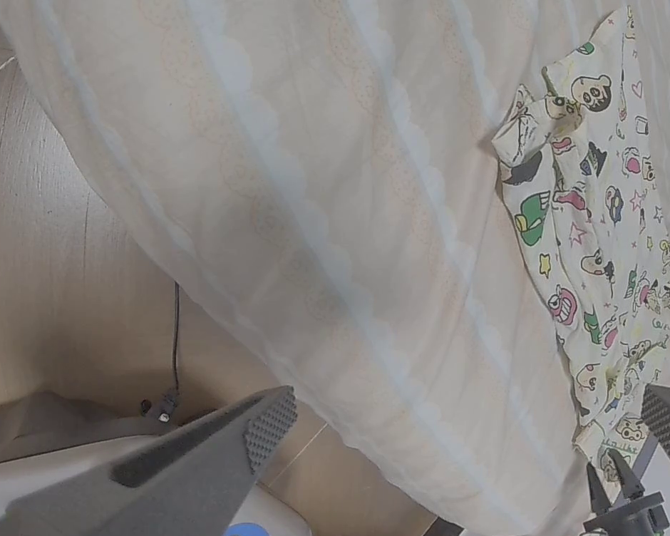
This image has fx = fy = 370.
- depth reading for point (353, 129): 18.9cm
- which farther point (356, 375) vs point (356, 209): Point (356, 375)
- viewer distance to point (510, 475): 34.3cm
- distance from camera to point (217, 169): 17.6cm
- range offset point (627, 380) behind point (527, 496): 6.5cm
